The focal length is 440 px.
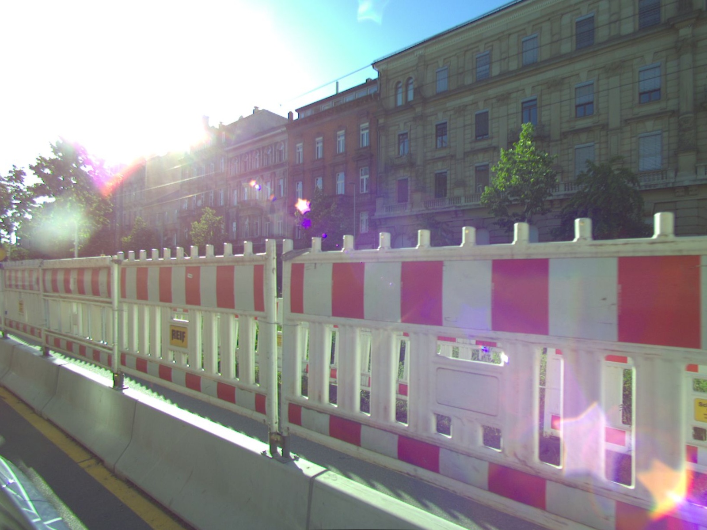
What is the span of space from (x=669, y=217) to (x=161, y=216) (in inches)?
2453

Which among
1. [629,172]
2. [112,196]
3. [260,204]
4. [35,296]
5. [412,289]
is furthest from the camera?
[260,204]

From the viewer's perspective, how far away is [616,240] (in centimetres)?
1944

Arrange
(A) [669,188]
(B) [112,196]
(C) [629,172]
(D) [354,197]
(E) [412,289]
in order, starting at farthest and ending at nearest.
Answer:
(D) [354,197], (E) [412,289], (A) [669,188], (C) [629,172], (B) [112,196]

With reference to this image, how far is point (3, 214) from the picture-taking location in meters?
20.0

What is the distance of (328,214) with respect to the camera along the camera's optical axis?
21370 mm

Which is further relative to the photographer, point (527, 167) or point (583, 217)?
point (583, 217)

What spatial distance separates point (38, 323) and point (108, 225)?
32.2 feet

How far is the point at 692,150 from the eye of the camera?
21858mm

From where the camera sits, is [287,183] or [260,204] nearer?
[287,183]

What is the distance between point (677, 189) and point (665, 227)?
2.00 meters

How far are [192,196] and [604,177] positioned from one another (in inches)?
2029

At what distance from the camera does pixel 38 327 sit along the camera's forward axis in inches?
210

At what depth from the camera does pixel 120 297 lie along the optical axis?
3.73 meters

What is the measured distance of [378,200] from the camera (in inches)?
1427

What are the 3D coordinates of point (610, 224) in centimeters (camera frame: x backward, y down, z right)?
(-2058, -189, 1225)

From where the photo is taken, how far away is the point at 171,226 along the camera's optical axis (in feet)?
208

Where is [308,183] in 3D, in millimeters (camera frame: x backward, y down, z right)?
(-43226, -7763, -4356)

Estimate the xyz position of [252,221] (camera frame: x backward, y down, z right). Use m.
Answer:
(-47.84, -4.62, -10.86)

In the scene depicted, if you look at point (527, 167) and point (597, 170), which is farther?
point (597, 170)

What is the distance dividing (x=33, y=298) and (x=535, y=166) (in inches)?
520

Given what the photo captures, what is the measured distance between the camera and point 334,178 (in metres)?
40.8

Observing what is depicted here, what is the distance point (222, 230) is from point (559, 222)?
20.9 metres
